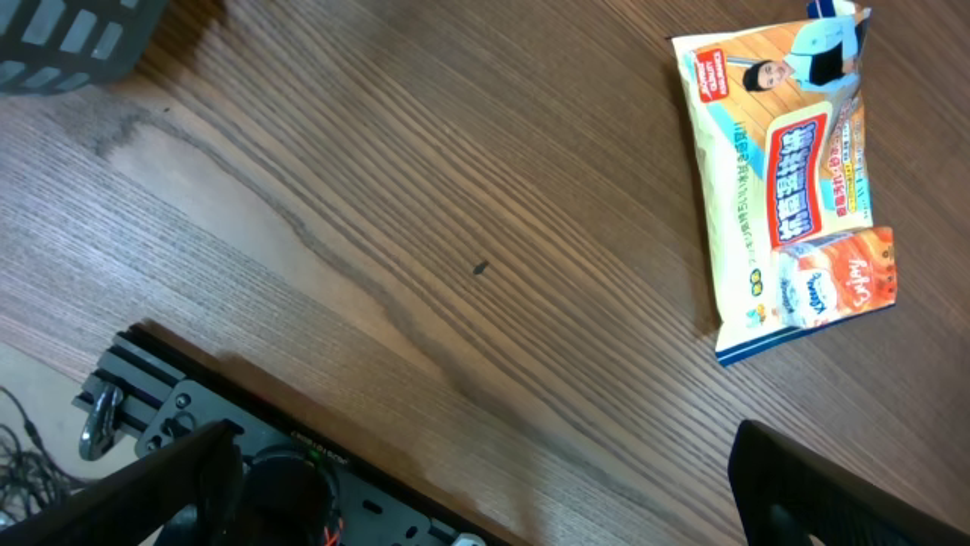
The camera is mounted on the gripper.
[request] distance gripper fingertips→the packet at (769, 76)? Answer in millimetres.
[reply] 295 millimetres
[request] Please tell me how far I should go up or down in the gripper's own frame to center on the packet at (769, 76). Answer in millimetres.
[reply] up 50 millimetres
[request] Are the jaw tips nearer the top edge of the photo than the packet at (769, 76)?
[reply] no
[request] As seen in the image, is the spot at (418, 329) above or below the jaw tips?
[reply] above
